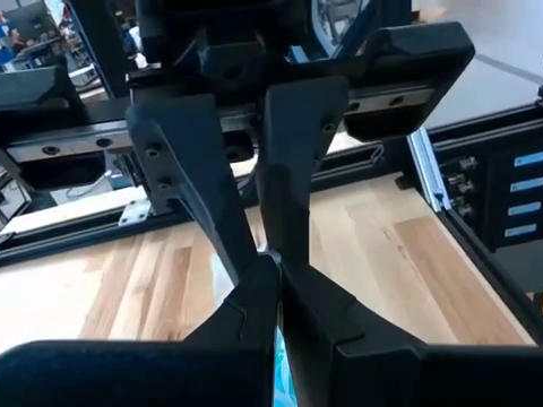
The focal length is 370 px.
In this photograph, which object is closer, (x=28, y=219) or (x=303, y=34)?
(x=303, y=34)

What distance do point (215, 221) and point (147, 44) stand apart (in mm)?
66

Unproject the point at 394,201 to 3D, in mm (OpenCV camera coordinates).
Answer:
(164, -2, 509)

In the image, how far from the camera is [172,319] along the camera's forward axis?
1.387ft

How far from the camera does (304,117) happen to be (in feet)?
0.433

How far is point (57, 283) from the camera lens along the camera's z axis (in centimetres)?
53.5

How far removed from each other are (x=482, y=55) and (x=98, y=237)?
3340 mm

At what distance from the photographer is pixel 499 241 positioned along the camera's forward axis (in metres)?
0.621

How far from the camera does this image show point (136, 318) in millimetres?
435

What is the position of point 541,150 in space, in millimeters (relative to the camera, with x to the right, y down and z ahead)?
(375, -73, 542)

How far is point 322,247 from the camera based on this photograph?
46.7 centimetres

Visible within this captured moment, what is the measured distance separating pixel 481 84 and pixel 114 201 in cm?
271.3

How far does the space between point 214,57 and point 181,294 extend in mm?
382

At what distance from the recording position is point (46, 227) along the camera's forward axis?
659 mm

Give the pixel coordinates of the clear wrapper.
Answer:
(281, 377)

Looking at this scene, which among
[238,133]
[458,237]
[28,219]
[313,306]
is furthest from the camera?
[28,219]

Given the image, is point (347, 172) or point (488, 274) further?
point (347, 172)

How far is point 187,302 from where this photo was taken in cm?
44.0
